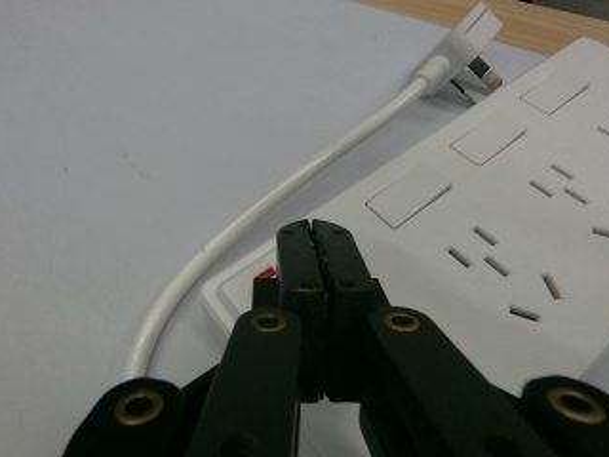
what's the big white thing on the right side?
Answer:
a power strip
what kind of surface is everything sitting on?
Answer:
a plain, pale flat surface
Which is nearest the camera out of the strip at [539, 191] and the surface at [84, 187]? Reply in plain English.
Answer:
The strip at [539, 191].
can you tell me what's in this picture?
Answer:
a black gripper is held over a white power strip, with its cord and plug lying behind it on a pale surface.
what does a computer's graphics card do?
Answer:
it processes and renders the images that get shown on the screen.
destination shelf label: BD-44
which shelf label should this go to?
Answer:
BD-44
